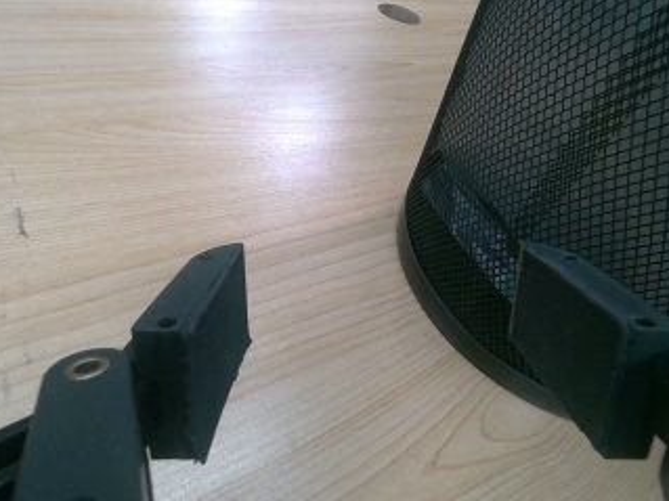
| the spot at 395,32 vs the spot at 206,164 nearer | The spot at 206,164 |
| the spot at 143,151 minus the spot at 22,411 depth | 0.10 metres |
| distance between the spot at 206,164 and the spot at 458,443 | 0.20 metres |
